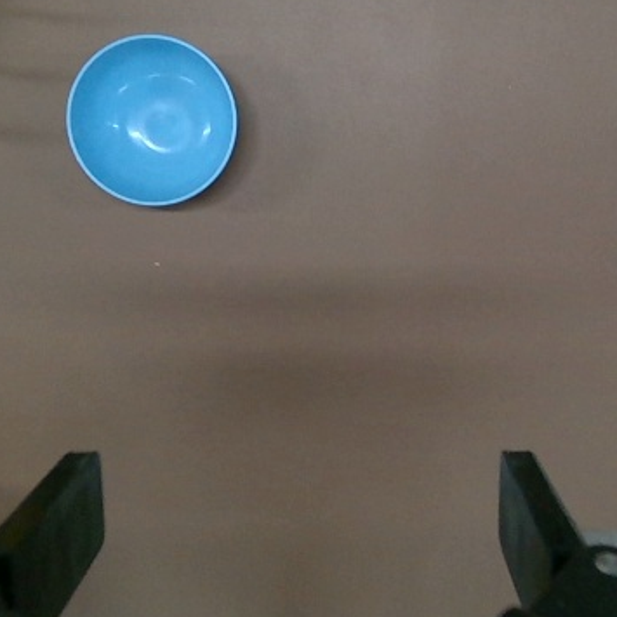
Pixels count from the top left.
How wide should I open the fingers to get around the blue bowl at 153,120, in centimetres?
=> around 13.5 cm
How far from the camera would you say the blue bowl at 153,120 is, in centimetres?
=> around 56.9 cm
